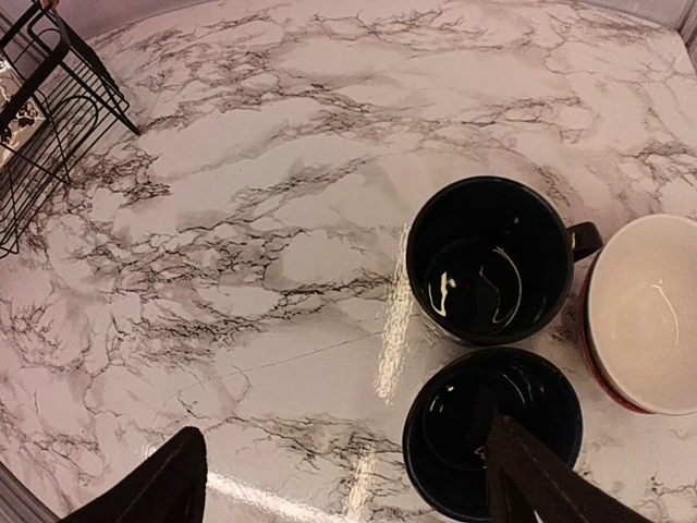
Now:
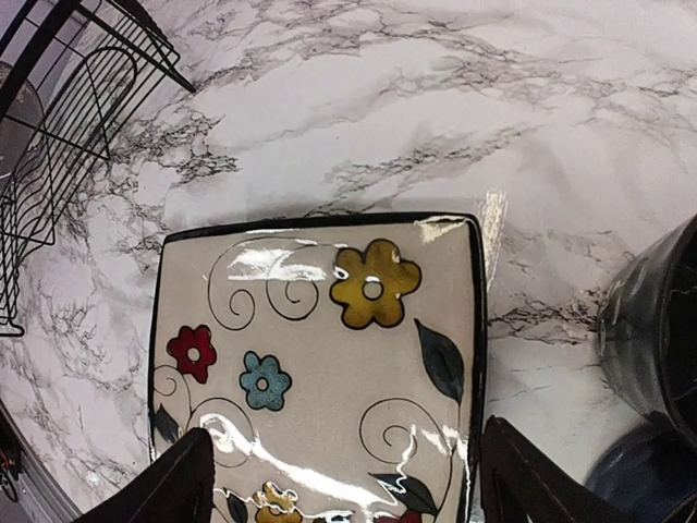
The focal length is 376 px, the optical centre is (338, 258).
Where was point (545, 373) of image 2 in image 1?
[380, 321]
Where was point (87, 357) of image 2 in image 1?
[44, 348]
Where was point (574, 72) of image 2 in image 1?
[411, 116]
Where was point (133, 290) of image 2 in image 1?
[87, 287]
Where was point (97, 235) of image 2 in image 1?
[55, 247]
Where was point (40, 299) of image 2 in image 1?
[1, 304]
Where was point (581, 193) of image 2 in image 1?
[405, 199]
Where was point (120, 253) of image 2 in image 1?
[76, 259]
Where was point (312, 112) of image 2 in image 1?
[224, 152]
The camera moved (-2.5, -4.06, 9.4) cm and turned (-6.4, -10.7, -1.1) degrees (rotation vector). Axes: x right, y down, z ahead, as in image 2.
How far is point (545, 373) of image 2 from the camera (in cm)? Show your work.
Match in image 1: (380, 321)
Lens distortion: too large to triangulate
Depth ≈ 16.3 cm
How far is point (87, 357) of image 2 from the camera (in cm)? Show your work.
Match in image 1: (44, 348)
Lens distortion: too large to triangulate
Depth ≈ 29.9 cm
